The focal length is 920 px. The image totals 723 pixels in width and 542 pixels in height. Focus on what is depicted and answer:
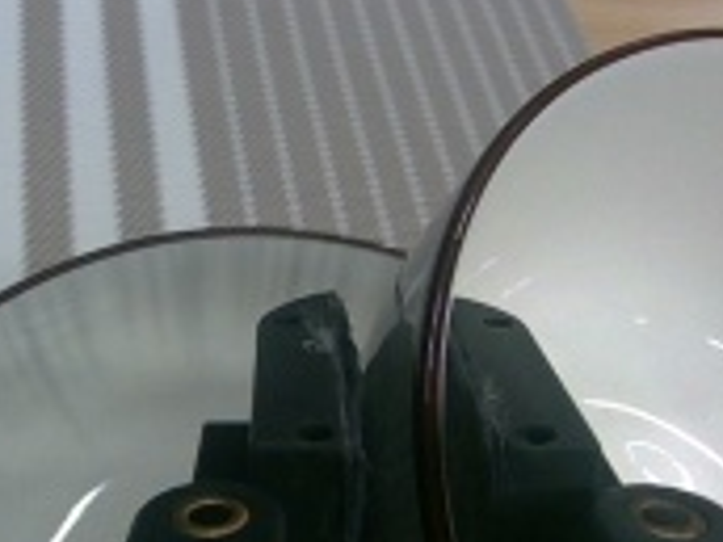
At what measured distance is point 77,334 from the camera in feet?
0.588

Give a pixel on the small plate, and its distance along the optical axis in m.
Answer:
(39, 451), 0.174 m

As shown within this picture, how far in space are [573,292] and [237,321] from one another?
71mm

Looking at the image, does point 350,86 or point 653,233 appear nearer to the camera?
point 653,233

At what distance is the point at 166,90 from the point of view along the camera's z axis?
26.1 cm

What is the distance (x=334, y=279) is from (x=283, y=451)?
0.399 ft

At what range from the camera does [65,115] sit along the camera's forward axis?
0.242m

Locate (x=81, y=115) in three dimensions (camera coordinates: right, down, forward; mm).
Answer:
(-75, -41, 245)

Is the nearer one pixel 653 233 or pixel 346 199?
pixel 653 233

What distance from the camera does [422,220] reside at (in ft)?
0.857

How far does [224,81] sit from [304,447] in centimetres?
20.5

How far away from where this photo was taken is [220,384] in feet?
0.649

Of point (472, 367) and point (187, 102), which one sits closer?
point (472, 367)

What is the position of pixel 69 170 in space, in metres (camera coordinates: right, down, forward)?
(-0.075, -0.026, 0.232)

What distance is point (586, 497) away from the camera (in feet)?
0.249

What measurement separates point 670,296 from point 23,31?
0.186 m

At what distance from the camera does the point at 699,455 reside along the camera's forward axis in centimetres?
19.0

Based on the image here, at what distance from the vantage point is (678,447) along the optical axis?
0.624 feet
